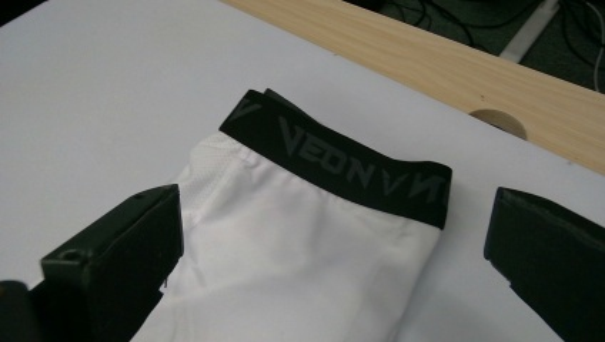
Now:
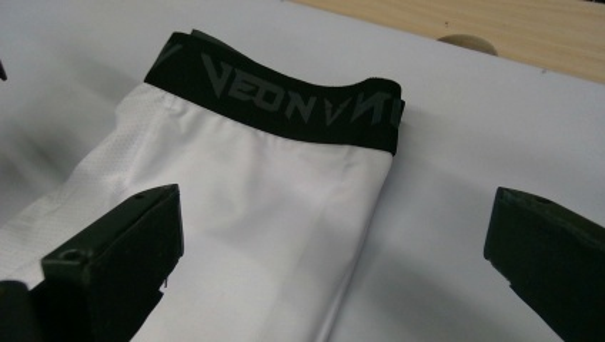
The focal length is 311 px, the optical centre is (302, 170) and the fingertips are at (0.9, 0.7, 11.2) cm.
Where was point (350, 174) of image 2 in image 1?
[404, 243]
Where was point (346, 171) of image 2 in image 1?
[400, 239]
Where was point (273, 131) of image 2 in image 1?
[334, 192]
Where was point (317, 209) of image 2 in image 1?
[372, 268]
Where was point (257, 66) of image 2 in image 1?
[325, 131]
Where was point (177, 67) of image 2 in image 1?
[254, 124]
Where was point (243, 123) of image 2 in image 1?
[309, 181]
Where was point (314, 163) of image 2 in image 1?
[371, 226]
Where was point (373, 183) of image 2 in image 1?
[423, 253]
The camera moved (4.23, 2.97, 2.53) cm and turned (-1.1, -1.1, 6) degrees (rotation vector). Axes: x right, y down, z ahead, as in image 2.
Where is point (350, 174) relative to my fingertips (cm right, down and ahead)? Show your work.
In image 1: (404, 243)
Lens distortion: small
Corrected for the turn = (404, 243) rotated by (1.1, 1.1, -6) degrees = (417, 226)
Parallax in x = 417 − 350 = 67 px
Pixels from centre = 417 − 302 = 115 px
Depth = (focal length × move right − pixels from centre × move ahead) / parallax = (311 × 4.23 − 115 × 2.53) / 67 = (1315.53 − 290.95) / 67 = 1024.58 / 67 = 15.3 cm
Right of the camera = (x − centre x) × depth / focal length = (350 − 302) × 15.3 / 311 = 2.4 cm
Down from the camera = (y − centre y) × depth / focal length = (174 − 170) × 15.3 / 311 = 0.2 cm
Offset = (right, down, depth) − fingertips = (2.4, 0.2, 15.3) − (0.9, 0.7, 11.2) = (1.5, -0.5, 4.1) cm
Between the fingers? no
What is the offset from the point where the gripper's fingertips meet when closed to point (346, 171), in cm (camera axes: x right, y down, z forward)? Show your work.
In image 1: (400, 239)
Lens distortion: small
Corrected for the turn = (400, 239) rotated by (1.1, 1.1, -6) degrees = (413, 222)
Parallax in x = 413 − 346 = 67 px
Pixels from centre = 413 − 302 = 111 px
Depth = (focal length × move right − pixels from centre × move ahead) / parallax = (311 × 4.23 − 111 × 2.53) / 67 = (1315.53 − 280.83) / 67 = 1034.7 / 67 = 15.4 cm
Right of the camera = (x − centre x) × depth / focal length = (346 − 302) × 15.4 / 311 = 2.2 cm
Down from the camera = (y − centre y) × depth / focal length = (171 − 170) × 15.4 / 311 = 0.0 cm
Offset = (right, down, depth) − fingertips = (2.2, 0.0, 15.4) − (0.9, 0.7, 11.2) = (1.3, -0.7, 4.2) cm
Between the fingers? no
